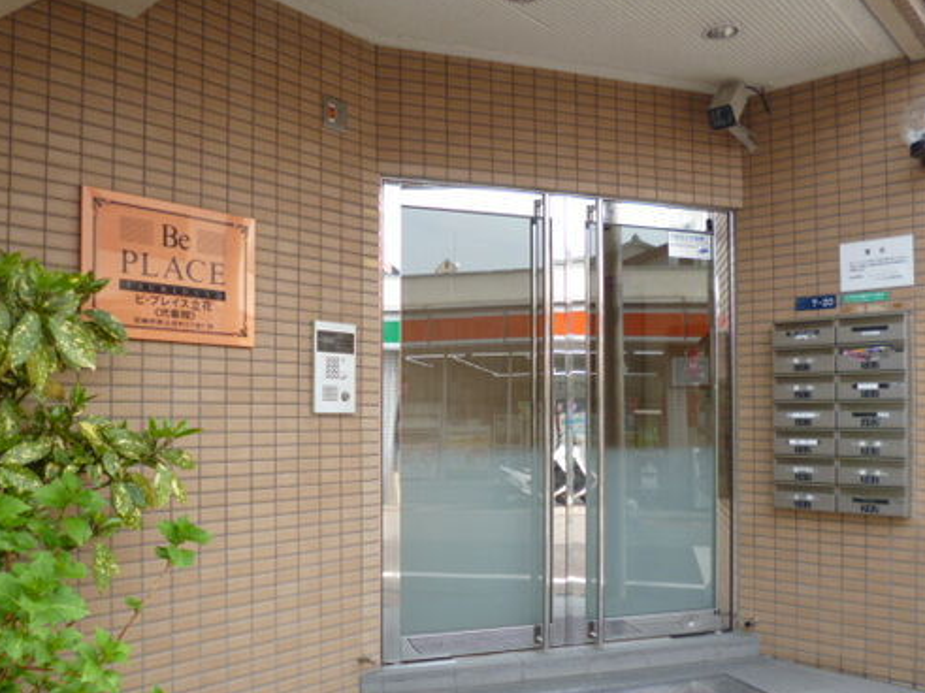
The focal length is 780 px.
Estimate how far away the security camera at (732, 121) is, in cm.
357.8
